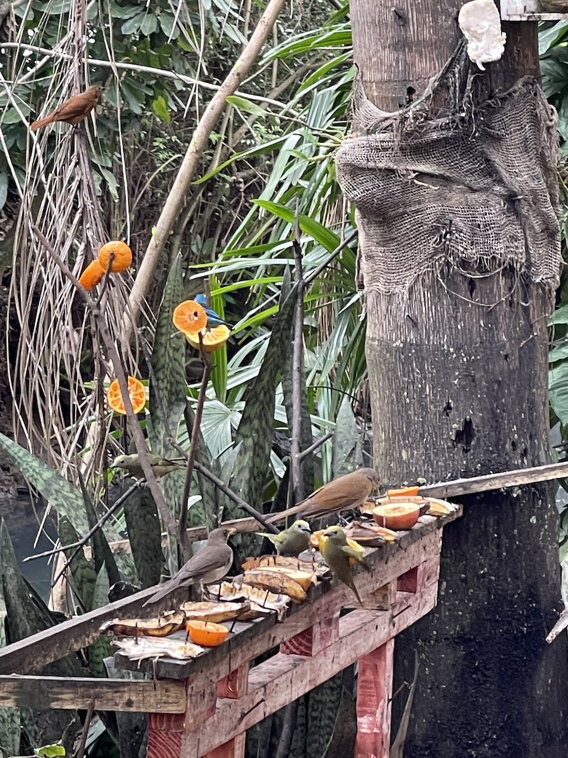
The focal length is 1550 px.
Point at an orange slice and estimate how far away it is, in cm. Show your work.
Location: (397, 515)
Opposite edges: (372, 516), (420, 514)
Span in pixels = sqrt((420 - 372)^2 + (516 - 514)^2) = 48 px
Actual span ≈ 7.6 cm
Distance from the camera = focal length * actual span / span in pixels = 1550 * 7.6 / 48 = 245.4 cm
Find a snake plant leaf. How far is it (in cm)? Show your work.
Location: (262, 413)
Opposite edges: (239, 515), (291, 288)
Span in pixels = sqrt((291 - 239)^2 + (515 - 288)^2) = 233 px
Actual span ≈ 42.1 cm
Distance from the camera = focal length * actual span / span in pixels = 1550 * 42.1 / 233 = 280.1 cm
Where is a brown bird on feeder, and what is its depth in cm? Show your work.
Location: (334, 496)
Opposite edges: (271, 523), (377, 477)
Span in pixels = sqrt((377 - 271)^2 + (523 - 477)^2) = 116 px
Actual span ≈ 18.6 cm
Distance from the camera = focal length * actual span / span in pixels = 1550 * 18.6 / 116 = 248.5 cm
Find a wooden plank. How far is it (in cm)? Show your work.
Location: (294, 618)
Opposite edges: (118, 667), (439, 542)
Span in pixels = sqrt((439 - 118)^2 + (667 - 542)^2) = 344 px
Actual span ≈ 48.9 cm
Distance from the camera = focal length * actual span / span in pixels = 1550 * 48.9 / 344 = 220.3 cm
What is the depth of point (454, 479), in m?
2.84
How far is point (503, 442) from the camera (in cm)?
284.8
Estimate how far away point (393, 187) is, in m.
2.82
